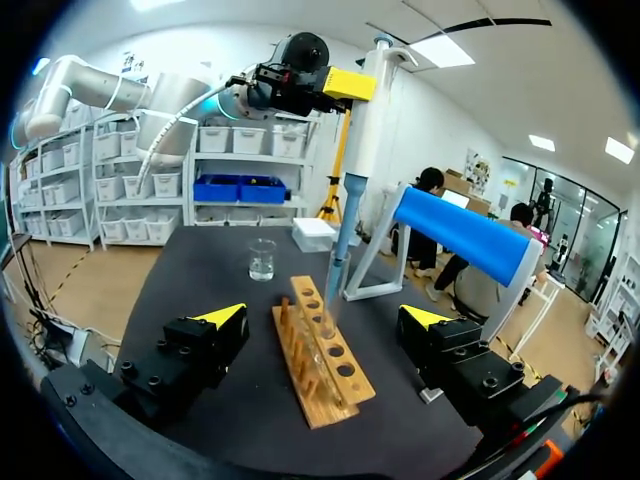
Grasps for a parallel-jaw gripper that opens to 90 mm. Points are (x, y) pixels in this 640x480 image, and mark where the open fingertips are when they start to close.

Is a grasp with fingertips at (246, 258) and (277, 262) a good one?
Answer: Yes

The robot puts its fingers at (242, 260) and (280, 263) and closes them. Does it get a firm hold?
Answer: Yes

